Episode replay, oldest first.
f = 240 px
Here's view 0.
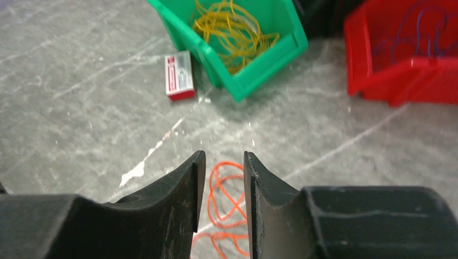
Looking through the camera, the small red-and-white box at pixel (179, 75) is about 319 millimetres away.
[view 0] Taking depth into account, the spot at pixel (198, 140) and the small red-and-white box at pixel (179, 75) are 96 millimetres apart.
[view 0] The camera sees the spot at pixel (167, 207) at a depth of 70 millimetres.
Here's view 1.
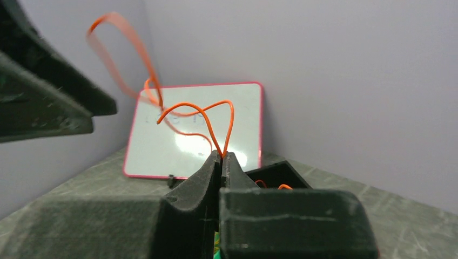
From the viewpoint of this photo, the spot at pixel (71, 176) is 742 millimetres away.
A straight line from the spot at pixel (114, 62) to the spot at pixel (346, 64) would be 708 millimetres long.
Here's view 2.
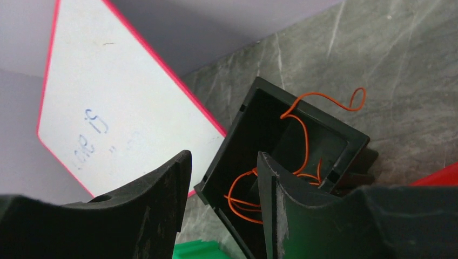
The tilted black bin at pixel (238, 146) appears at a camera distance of 254 millimetres.
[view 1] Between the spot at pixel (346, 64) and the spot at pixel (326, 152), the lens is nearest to the spot at pixel (346, 64).
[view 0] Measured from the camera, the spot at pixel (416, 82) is 227 millimetres away.
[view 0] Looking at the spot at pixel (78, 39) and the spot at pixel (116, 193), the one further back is the spot at pixel (78, 39).
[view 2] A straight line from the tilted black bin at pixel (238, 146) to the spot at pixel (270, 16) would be 179 millimetres long.
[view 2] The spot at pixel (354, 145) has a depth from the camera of 155 millimetres.
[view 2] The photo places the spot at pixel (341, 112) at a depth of 245 millimetres.
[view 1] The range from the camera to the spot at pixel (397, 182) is 605 millimetres.
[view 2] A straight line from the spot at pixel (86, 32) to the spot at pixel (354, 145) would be 323 millimetres long.
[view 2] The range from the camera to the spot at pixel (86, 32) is 288 millimetres.
